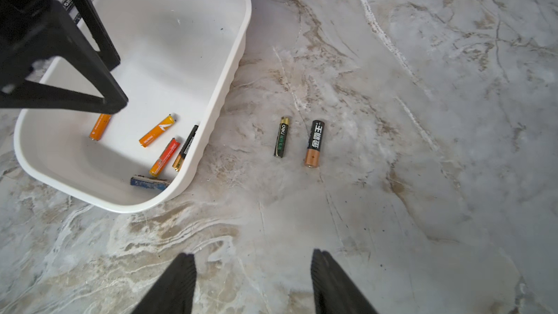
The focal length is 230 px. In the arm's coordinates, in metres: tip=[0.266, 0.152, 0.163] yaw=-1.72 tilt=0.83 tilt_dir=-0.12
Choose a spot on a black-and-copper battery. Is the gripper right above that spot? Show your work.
Black-and-copper battery: at (311, 162)
Where the gripper would land: (261, 242)
Error right in the image ≈ 0.054 m
Error up in the image ≈ 0.073 m
Image right, in the arm's axes = (cos(yaw), sin(yaw)) = (cos(-1.72), sin(-1.72)) = (-0.149, -0.989)
Image up, in the arm's axes = (-sin(yaw), cos(yaw)) = (0.989, -0.149)
Move = error right × image right + error up × image up = 0.054 × (-0.149, -0.989) + 0.073 × (0.989, -0.149) = (0.064, -0.064) m
Target = tip + move = (0.266, 0.152) + (0.064, -0.064) = (0.330, 0.088) m
Length of the move = √(0.064² + (-0.064)²) = 0.091 m
Lined up (within 0.02 m)? 0.091 ≥ 0.02, so no
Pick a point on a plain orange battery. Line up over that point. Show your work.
Plain orange battery: at (102, 122)
Where the gripper would land: (261, 242)
Error right in the image ≈ -0.179 m
Error up in the image ≈ 0.117 m
Image right, in the arm's axes = (cos(yaw), sin(yaw)) = (cos(-1.72), sin(-1.72)) = (-0.149, -0.989)
Image up, in the arm's axes = (-sin(yaw), cos(yaw)) = (0.989, -0.149)
Move = error right × image right + error up × image up = -0.179 × (-0.149, -0.989) + 0.117 × (0.989, -0.149) = (0.142, 0.160) m
Target = tip + move = (0.266, 0.152) + (0.142, 0.160) = (0.408, 0.312) m
Length of the move = √(0.142² + 0.160²) = 0.214 m
Lined up to begin with (within 0.02 m)? 0.214 ≥ 0.02, so no
